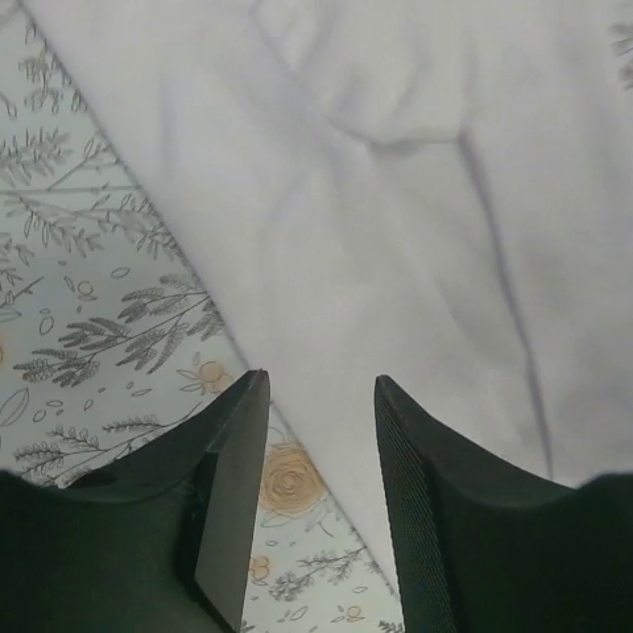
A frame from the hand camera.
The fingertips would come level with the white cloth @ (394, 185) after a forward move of 12.8 cm.
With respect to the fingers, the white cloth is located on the right.
